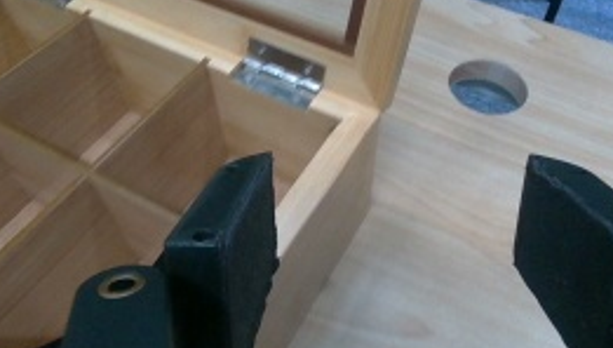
I want to know how far point (247, 83) is from the camera. Measure in m. Just the number.
=> 0.219
How much is the distance from point (247, 83) to point (62, 280), in m? Just the number.
=> 0.105
Estimate the camera's range to point (543, 111). Measure in m. Just the number.
=> 0.300
Let me check the distance from point (550, 106) to point (5, 342). Measure in m. Just the number.
=> 0.296
the depth at point (177, 182), in m? Just the number.
=> 0.239
Range to point (62, 280), in m? Just the number.
=> 0.199
Check whether the distance from the camera to point (550, 106) is below 0.2 m. Return a boolean.
=> False
